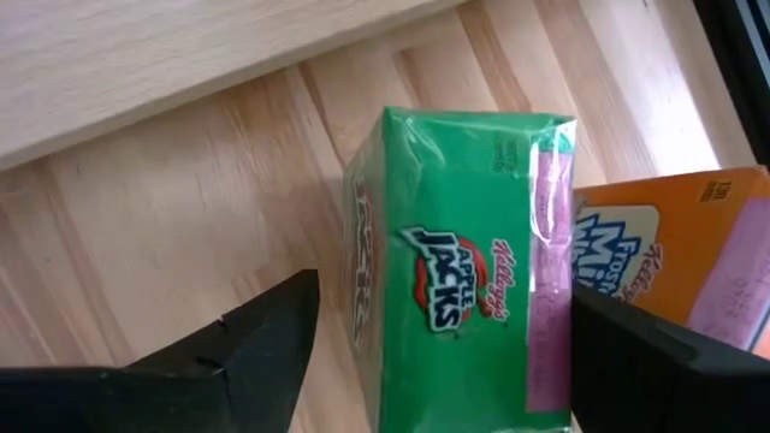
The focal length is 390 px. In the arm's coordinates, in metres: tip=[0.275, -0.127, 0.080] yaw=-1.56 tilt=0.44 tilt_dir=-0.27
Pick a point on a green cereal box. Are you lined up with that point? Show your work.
Green cereal box: at (463, 300)
Going straight down, the gripper lands at: (429, 284)
Gap right in the picture ≈ 0.000 m
Gap up in the picture ≈ 0.001 m
Picture right, in the arm's axes = (cos(yaw), sin(yaw)) = (cos(-1.56), sin(-1.56)) = (0.011, -1.000)
Picture up, in the arm's axes = (-sin(yaw), cos(yaw)) = (1.000, 0.011)
Move = gap right × picture right + gap up × picture up = 0.000 × (0.011, -1.000) + 0.001 × (1.000, 0.011) = (0.001, 0.000) m
Goal = tip + move = (0.275, -0.127) + (0.001, 0.000) = (0.276, -0.127) m
Distance to move = √(0.001² + 0.000²) = 0.001 m
Lined up (within 0.02 m)? 0.001 < 0.02, so yes
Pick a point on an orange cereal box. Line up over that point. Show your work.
Orange cereal box: at (674, 265)
Going straight down, the gripper lands at: (429, 284)
Gap right in the picture ≈ 0.060 m
Gap up in the picture ≈ 0.006 m
Picture right, in the arm's axes = (cos(yaw), sin(yaw)) = (cos(-1.56), sin(-1.56)) = (0.011, -1.000)
Picture up, in the arm's axes = (-sin(yaw), cos(yaw)) = (1.000, 0.011)
Move = gap right × picture right + gap up × picture up = 0.060 × (0.011, -1.000) + 0.006 × (1.000, 0.011) = (0.007, -0.060) m
Goal = tip + move = (0.275, -0.127) + (0.007, -0.060) = (0.282, -0.187) m
Distance to move = √(0.007² + (-0.060)²) = 0.060 m
Lined up before moving (within 0.02 m)? 0.060 ≥ 0.02, so no
